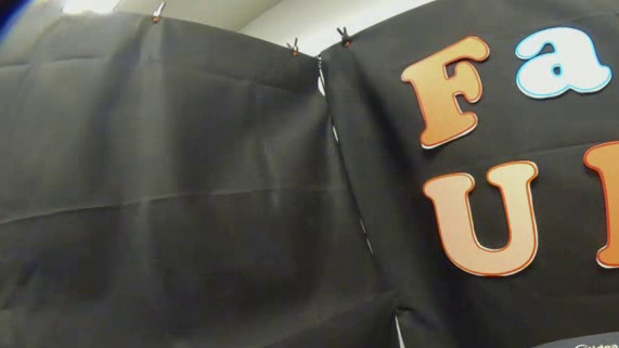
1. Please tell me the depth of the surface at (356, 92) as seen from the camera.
118.6 cm.
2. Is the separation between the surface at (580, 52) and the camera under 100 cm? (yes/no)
Yes.
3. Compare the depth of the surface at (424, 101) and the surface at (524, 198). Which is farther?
The surface at (424, 101).
